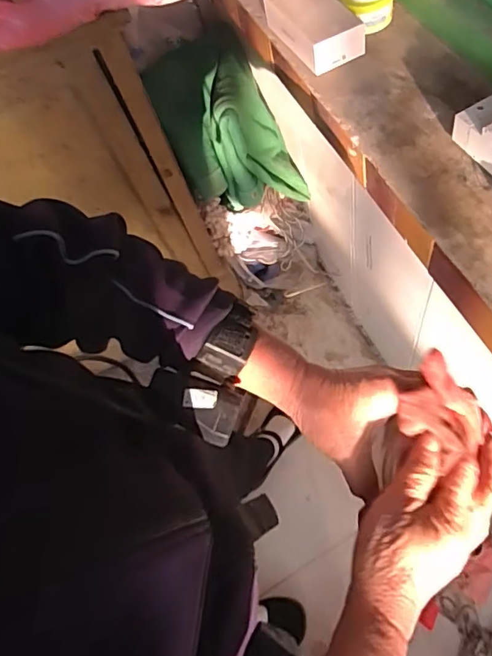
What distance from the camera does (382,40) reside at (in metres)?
0.66

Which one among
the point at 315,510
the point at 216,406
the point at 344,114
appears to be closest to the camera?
the point at 216,406

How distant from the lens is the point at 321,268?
56.83 inches

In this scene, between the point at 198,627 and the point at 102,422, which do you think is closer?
the point at 102,422

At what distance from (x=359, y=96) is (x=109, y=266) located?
45.8 centimetres

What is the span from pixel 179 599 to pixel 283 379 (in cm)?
14.4

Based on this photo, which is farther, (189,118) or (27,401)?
(189,118)

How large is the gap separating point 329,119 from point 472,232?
25.9 centimetres

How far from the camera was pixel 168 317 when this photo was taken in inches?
15.03

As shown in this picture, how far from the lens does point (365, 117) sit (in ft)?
1.95

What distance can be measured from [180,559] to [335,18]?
66.4 centimetres

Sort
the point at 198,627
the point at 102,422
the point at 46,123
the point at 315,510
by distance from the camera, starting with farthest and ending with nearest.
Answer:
the point at 315,510, the point at 46,123, the point at 198,627, the point at 102,422

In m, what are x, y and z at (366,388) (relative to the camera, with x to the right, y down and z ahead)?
(0.098, 0.039, 0.394)

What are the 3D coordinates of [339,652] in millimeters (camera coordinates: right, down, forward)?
(63, 177, 347)

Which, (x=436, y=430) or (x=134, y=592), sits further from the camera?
(x=436, y=430)

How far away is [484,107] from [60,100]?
0.63m

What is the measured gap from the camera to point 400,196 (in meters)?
0.54

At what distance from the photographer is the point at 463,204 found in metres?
0.53

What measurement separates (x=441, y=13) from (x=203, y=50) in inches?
26.89

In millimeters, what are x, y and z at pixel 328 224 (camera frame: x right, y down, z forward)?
(235, -296, 1291)

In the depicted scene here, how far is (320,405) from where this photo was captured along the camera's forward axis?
0.40 metres

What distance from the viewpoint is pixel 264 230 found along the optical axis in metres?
1.33

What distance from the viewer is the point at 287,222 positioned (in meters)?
1.35
